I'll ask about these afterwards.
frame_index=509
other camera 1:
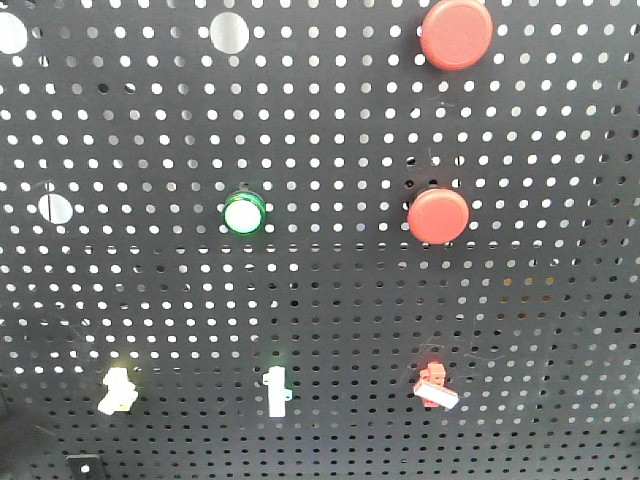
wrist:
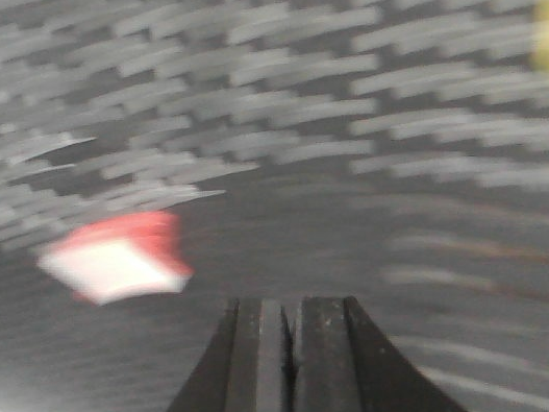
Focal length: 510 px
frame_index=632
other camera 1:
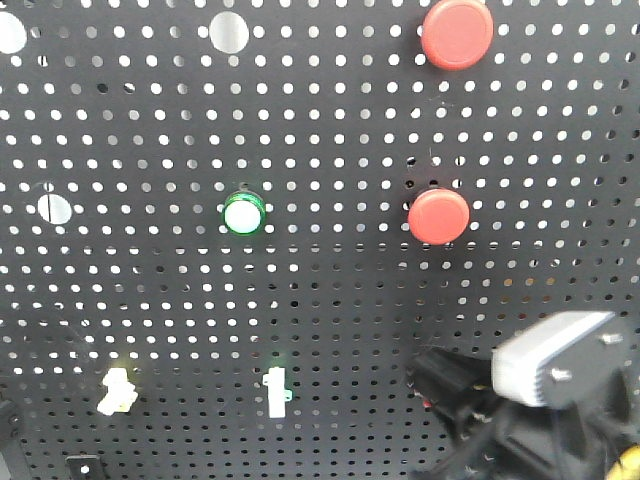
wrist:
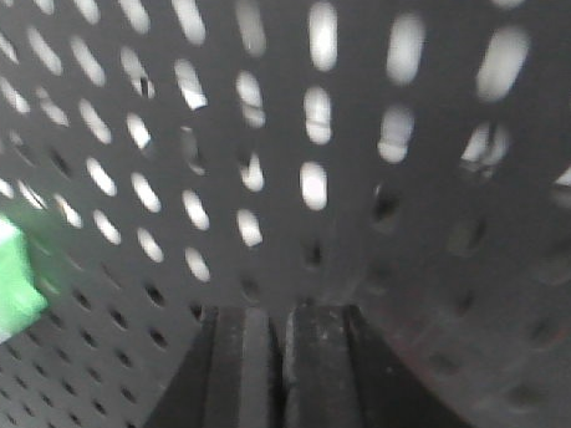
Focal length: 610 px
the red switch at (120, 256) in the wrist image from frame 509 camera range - 0.250 m
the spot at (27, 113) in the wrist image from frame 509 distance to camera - 0.246 m
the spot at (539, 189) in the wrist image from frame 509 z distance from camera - 0.179 m
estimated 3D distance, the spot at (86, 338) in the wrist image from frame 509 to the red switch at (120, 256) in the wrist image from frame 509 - 0.078 m
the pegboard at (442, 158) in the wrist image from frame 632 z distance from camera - 0.115 m
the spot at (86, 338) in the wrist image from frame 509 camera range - 0.298 m
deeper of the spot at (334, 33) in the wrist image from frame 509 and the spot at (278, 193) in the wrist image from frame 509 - the spot at (278, 193) in the wrist image from frame 509
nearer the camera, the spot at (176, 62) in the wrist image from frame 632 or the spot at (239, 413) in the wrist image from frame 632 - the spot at (239, 413) in the wrist image from frame 632
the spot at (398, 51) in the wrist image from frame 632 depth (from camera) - 0.110 m
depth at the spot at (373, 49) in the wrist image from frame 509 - 0.180 m
